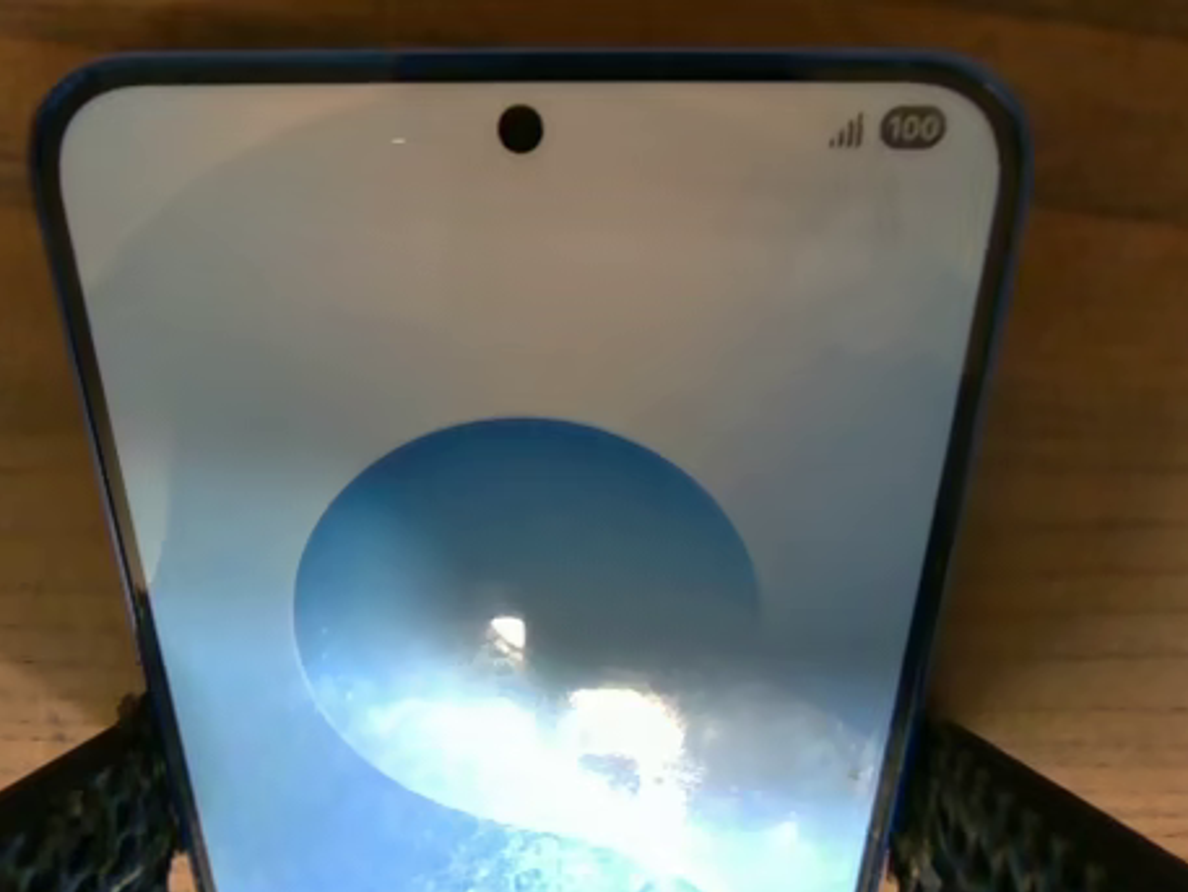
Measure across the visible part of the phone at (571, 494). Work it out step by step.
Real size ~ 8.0 cm
Opposite edges: (105, 494), (960, 494)
Apparent size = 960 - 105 = 855 px
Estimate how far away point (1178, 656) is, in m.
0.088
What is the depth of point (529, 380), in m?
0.073
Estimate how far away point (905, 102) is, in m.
0.065
